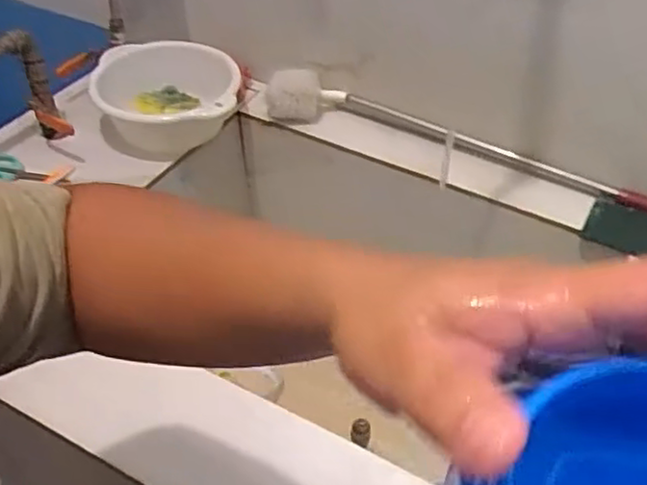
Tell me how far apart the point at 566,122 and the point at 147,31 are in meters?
0.640

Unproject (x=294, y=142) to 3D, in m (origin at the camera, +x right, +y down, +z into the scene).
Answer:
(-0.044, -0.150, 1.041)

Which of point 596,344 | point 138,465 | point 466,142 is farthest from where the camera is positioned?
point 466,142

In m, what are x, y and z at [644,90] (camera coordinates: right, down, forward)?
(0.440, -0.208, 0.947)

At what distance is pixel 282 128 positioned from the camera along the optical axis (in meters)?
1.033

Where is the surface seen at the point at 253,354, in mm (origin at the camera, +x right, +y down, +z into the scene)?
(-35, 56, 347)

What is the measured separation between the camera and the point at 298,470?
634 mm

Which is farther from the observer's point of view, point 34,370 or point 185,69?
point 185,69

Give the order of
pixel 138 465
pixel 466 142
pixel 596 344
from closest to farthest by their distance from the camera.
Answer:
pixel 596 344 → pixel 138 465 → pixel 466 142

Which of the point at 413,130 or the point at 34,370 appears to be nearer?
the point at 34,370

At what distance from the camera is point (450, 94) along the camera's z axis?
1.015m

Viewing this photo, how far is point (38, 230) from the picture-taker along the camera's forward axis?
36.9cm

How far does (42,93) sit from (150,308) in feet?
2.220

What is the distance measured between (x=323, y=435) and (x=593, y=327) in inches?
18.67

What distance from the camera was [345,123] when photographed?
3.439ft

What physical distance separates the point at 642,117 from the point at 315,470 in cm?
68.8

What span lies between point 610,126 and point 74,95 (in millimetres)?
800

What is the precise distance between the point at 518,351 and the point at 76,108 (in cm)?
98.9

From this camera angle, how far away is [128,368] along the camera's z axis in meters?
0.679

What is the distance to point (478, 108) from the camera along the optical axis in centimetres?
102.4

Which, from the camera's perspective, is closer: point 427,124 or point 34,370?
point 34,370

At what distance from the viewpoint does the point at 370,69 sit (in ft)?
3.330

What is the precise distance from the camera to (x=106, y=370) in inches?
26.74
